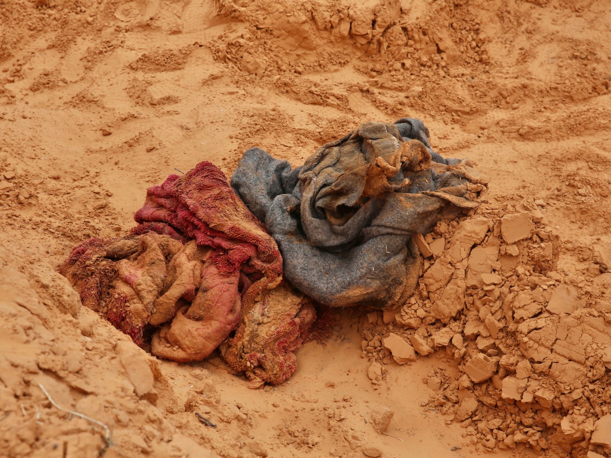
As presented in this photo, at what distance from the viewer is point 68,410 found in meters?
1.60

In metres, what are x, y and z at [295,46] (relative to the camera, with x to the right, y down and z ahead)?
(-0.09, -1.65, 5.15)

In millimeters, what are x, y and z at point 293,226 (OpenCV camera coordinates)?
(-66, -13, 3087)

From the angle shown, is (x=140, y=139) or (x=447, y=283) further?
(x=140, y=139)

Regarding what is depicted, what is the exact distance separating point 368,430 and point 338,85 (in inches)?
129

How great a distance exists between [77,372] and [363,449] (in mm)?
1266

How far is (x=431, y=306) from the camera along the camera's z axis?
298cm

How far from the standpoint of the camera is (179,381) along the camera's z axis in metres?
2.52

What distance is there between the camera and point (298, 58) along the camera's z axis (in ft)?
16.9

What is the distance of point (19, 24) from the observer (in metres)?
5.38

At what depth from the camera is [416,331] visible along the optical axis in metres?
2.98

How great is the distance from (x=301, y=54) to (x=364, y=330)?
296 cm

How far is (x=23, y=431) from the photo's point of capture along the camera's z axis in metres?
1.48

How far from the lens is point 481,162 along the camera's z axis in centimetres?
422

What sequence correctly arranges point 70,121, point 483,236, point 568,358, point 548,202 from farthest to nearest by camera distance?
point 70,121, point 548,202, point 483,236, point 568,358

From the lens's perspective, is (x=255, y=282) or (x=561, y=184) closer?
(x=255, y=282)

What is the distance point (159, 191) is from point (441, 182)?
5.35 ft

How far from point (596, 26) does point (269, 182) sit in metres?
3.89

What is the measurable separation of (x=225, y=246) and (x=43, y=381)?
1395 millimetres

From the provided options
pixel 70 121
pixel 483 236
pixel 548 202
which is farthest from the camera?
pixel 70 121

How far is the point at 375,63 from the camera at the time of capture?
522 centimetres

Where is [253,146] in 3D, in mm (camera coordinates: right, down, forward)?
(-388, -614, 4258)

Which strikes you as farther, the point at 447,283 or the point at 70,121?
the point at 70,121
